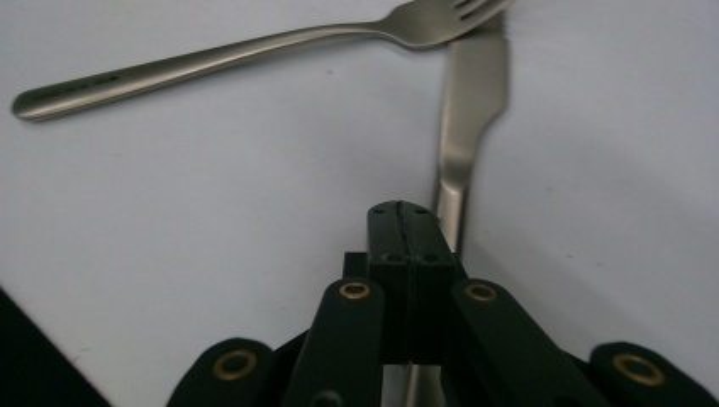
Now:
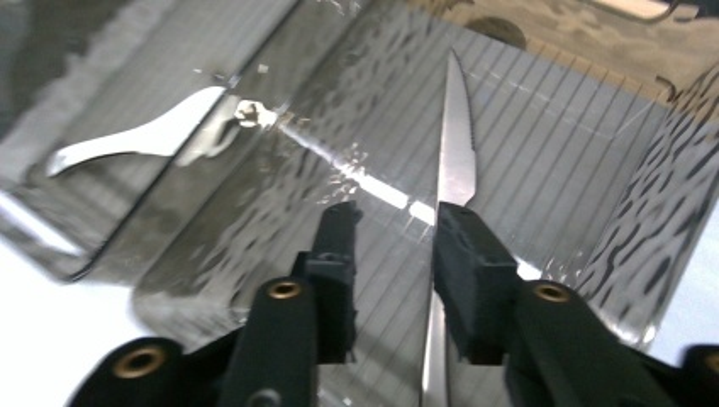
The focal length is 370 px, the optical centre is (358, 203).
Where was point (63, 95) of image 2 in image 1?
out of view
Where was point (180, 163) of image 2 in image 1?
out of view
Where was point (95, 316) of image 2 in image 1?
out of view
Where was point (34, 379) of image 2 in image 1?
out of view
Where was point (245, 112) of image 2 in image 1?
out of view
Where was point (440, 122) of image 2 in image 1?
out of view
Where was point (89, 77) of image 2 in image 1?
out of view
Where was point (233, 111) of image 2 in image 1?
out of view
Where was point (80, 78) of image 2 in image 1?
out of view
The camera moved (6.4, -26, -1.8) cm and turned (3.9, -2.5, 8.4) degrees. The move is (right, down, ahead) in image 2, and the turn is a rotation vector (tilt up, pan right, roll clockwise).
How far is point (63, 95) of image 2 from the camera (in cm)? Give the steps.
Match in image 1: out of view, so can't triangulate
Depth ~ 26.4 cm
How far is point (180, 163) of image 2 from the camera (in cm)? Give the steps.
Match in image 1: out of view, so can't triangulate
Depth ~ 15.2 cm
